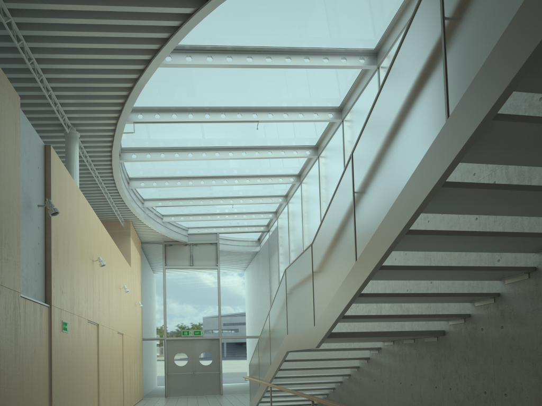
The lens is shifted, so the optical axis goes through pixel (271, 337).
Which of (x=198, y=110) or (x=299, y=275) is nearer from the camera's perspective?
(x=299, y=275)

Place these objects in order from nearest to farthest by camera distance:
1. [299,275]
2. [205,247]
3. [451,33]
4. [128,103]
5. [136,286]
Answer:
[451,33] < [299,275] < [128,103] < [136,286] < [205,247]

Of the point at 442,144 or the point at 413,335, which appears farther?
the point at 413,335

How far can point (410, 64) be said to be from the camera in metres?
2.91

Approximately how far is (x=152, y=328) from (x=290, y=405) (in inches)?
296

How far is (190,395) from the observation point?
16.4 metres

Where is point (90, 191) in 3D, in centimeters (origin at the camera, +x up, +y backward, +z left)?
(349, -1070, 429)

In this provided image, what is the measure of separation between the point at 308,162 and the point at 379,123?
329 inches

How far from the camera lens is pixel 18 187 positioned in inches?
182

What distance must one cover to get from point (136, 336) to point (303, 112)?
861 centimetres

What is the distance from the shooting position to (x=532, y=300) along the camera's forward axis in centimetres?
398

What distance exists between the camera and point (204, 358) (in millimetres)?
16613

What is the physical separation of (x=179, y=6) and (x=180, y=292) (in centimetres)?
1182

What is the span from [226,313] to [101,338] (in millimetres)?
8225

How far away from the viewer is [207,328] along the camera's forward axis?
1663 centimetres

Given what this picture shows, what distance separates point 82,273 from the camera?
24.0 feet

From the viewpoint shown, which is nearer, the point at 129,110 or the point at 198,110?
the point at 129,110

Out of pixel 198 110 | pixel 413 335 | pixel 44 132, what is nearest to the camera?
pixel 413 335

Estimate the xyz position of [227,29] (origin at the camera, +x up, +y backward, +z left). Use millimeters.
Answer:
(4291, -6254, 607)

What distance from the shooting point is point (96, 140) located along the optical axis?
27.1 ft

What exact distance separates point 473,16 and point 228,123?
7431 mm

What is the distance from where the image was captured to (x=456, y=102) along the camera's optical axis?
7.97 feet

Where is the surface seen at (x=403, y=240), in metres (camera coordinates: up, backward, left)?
(0.73, -3.36, -0.99)
